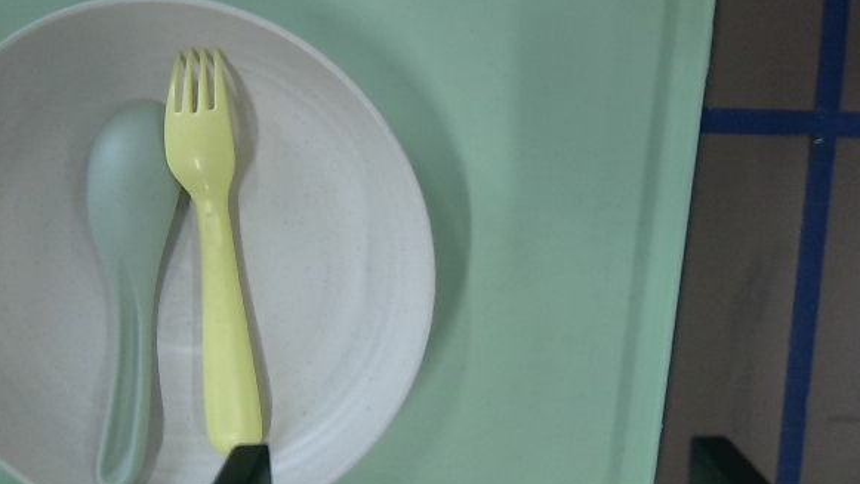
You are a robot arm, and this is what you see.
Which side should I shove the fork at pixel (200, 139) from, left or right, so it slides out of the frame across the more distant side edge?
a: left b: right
a
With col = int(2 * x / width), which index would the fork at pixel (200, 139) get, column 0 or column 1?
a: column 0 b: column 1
a
